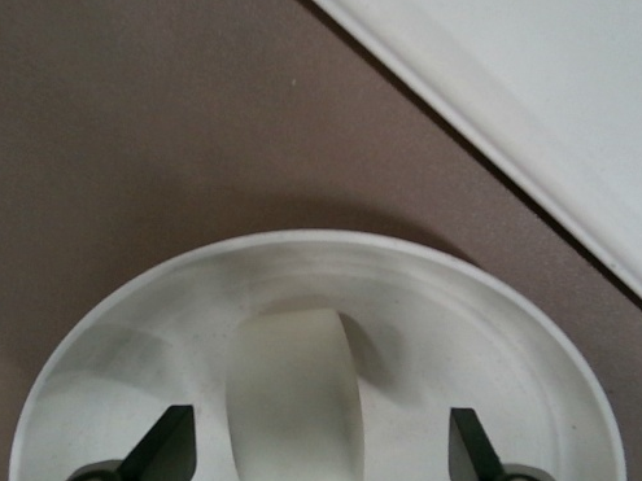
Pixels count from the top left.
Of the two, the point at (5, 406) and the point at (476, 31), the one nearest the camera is the point at (476, 31).
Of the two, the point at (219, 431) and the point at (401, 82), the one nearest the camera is the point at (401, 82).
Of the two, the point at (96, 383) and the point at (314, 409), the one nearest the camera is the point at (314, 409).
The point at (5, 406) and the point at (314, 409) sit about 118mm from each other.
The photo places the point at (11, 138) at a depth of 159mm.
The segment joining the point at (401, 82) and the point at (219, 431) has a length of 132mm.
